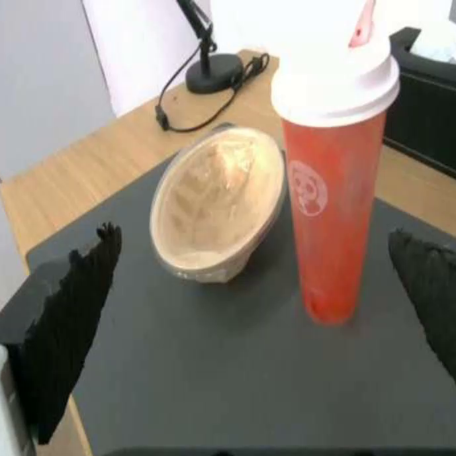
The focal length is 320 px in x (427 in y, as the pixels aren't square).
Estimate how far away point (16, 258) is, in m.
1.119
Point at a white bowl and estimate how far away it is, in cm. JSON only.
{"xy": [218, 200], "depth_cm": 44.8}
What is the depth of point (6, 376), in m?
0.067
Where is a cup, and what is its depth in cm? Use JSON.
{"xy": [332, 106], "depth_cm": 20.4}
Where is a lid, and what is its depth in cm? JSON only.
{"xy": [321, 90], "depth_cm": 20.9}
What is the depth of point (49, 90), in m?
1.017
